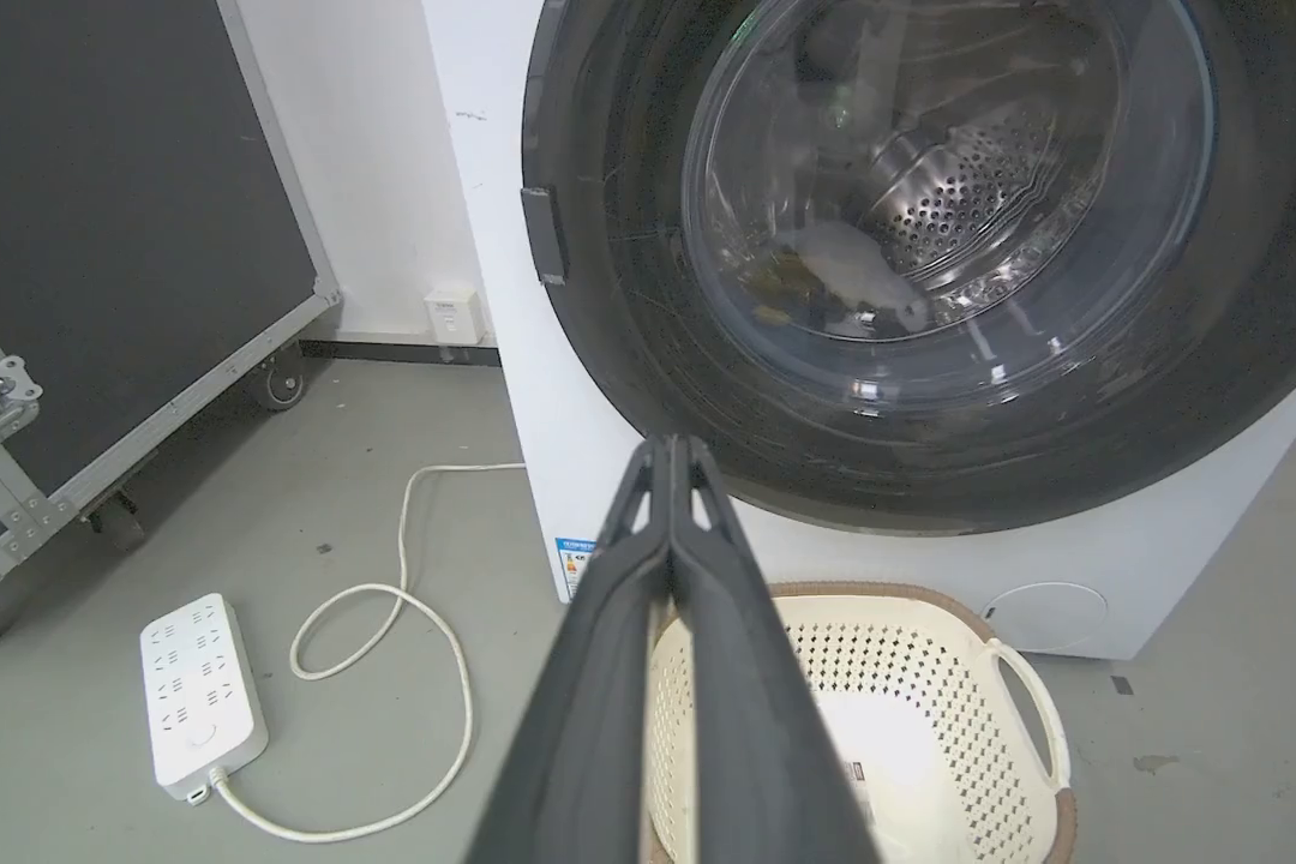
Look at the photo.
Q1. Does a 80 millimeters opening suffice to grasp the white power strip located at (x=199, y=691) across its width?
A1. Nope

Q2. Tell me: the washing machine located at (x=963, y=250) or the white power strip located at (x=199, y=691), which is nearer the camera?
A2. washing machine

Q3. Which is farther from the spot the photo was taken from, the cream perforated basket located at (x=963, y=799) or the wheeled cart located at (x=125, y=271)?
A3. wheeled cart

